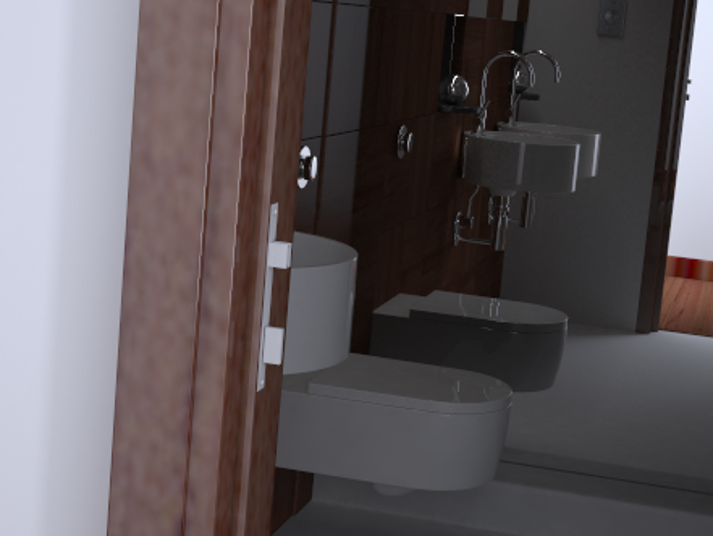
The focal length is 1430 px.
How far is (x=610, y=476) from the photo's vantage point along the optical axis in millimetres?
3684

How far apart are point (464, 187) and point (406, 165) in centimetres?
16

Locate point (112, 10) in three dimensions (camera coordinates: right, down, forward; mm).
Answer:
(-176, -186, 1047)

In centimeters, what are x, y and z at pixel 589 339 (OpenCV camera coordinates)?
(60, 18, 365)

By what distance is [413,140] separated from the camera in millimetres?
3699

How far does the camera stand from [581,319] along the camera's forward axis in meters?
3.64

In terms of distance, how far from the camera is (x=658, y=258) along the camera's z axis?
3565mm

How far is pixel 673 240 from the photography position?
355 centimetres

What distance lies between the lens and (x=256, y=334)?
1034 millimetres

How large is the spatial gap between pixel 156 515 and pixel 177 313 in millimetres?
148

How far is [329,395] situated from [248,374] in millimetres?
2168

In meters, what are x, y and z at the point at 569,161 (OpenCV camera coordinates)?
(0.54, -0.27, 3.59)

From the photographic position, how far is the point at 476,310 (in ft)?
12.2

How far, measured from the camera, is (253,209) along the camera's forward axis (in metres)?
1.02

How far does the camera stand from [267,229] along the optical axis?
102 centimetres

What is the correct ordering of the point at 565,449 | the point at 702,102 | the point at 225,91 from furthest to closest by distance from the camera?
1. the point at 565,449
2. the point at 702,102
3. the point at 225,91

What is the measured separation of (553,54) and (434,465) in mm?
1099

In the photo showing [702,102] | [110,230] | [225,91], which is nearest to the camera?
[225,91]

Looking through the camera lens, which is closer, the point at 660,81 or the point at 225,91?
the point at 225,91

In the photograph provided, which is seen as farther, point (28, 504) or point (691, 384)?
point (691, 384)

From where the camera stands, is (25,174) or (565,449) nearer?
(25,174)

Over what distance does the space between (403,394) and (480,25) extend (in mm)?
1013

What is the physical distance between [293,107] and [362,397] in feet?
7.13
